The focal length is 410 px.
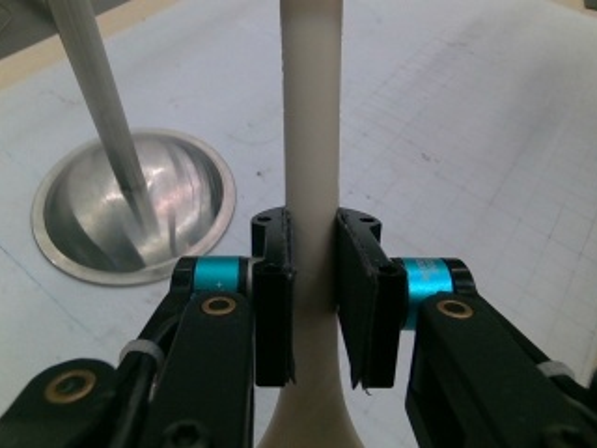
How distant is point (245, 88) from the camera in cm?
38.7

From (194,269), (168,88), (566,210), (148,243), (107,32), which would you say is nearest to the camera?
(194,269)

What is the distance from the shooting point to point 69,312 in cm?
24.5

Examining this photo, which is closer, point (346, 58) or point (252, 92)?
point (252, 92)

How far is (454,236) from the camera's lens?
0.312m

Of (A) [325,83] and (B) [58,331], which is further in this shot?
(B) [58,331]

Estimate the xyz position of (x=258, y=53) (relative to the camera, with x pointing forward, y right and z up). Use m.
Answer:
(0.422, -0.043, 0.179)

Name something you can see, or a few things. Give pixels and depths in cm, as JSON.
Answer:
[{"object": "handle", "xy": [312, 140], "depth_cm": 9.2}]

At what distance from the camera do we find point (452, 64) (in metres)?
0.447

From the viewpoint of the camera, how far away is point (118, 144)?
247 millimetres

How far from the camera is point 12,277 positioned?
0.833 ft

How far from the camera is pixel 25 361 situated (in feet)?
0.741

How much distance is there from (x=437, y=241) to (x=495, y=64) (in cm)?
26.4

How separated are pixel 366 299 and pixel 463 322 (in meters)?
0.017

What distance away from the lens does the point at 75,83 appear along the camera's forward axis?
1.206 ft

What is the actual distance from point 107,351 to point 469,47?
47.6 centimetres

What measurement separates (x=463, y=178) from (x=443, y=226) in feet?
0.194

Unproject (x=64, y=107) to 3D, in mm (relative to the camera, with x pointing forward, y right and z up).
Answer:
(348, -210, 105)
